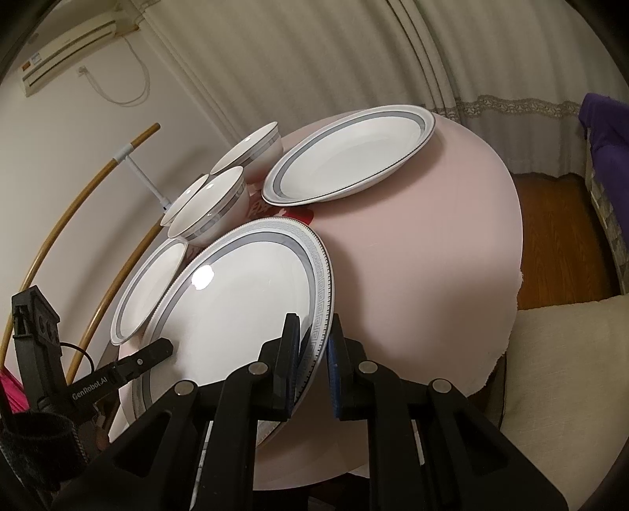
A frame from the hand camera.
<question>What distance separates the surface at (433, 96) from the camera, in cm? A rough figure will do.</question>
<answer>Its depth is about 69 centimeters.</answer>
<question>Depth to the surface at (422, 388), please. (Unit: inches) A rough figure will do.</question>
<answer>Depth: 3 inches.</answer>
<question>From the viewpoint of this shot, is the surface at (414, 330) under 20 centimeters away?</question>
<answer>yes</answer>
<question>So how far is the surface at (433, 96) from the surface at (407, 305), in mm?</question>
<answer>roughly 975 millimeters</answer>
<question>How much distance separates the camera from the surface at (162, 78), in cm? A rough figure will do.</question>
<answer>Looks like 106 centimeters.</answer>
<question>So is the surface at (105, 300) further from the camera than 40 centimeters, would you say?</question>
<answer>yes</answer>
